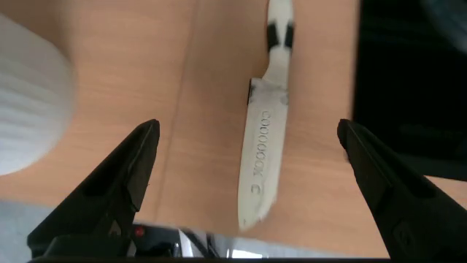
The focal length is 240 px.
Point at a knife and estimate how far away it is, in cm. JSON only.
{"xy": [264, 138], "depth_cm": 27.1}
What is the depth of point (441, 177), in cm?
27.5
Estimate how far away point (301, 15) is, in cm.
31.2
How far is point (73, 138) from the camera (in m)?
0.28
